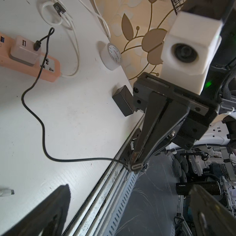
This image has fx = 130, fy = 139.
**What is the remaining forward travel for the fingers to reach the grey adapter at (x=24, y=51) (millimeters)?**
Around 207mm.

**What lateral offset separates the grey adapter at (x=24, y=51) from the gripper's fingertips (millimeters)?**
195mm left.

